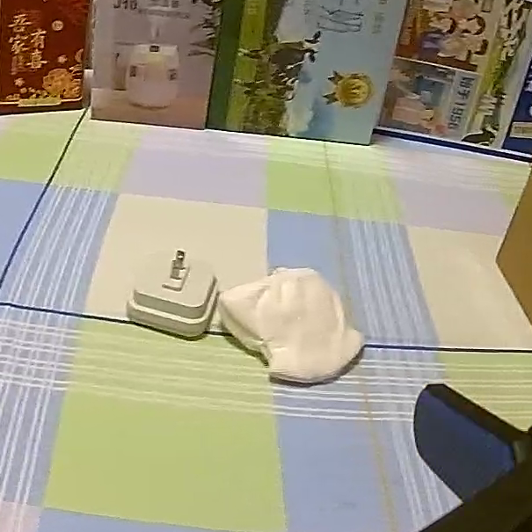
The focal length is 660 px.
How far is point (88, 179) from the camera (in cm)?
64.3
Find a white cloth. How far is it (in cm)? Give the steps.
Position in the image: (288, 317)
Opposite edges: (255, 282), (340, 373)
Size in the image = √((340 − 255)² + (373 − 282)²) = 125 px
Actual size ≈ 9.3 cm
Depth = focal length × actual size / size in the image = 660 × 9.3 / 125 = 49.1 cm
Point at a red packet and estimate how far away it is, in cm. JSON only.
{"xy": [40, 7], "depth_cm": 66.5}
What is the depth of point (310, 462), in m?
0.410
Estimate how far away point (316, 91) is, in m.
0.731
